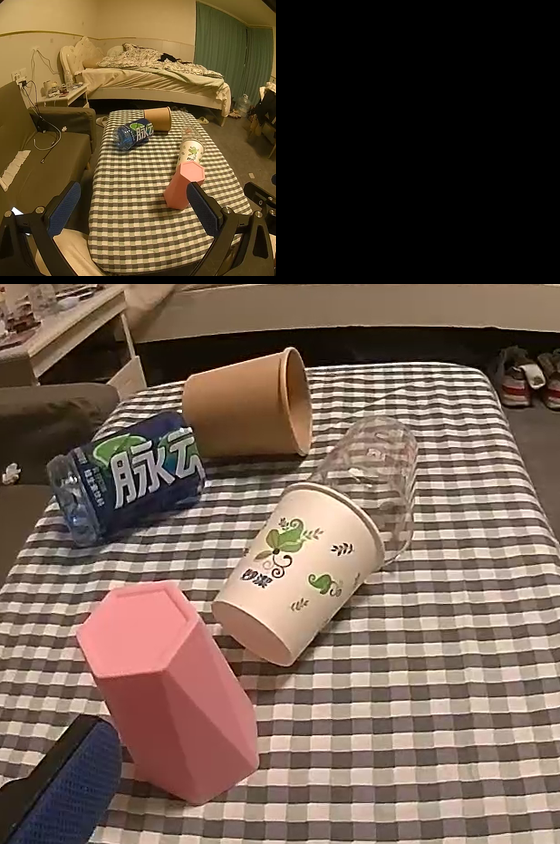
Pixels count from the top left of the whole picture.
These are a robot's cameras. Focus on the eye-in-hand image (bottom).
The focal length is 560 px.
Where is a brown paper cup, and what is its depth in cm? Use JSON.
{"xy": [248, 402], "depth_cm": 40.4}
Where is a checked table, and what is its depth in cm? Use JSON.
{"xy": [375, 815], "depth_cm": 23.9}
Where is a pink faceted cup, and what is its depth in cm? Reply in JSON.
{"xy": [171, 693], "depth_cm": 20.1}
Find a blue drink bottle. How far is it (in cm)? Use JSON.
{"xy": [131, 485], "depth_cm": 37.1}
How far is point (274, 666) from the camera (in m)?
0.306
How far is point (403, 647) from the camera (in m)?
0.309
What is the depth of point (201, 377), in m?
0.421
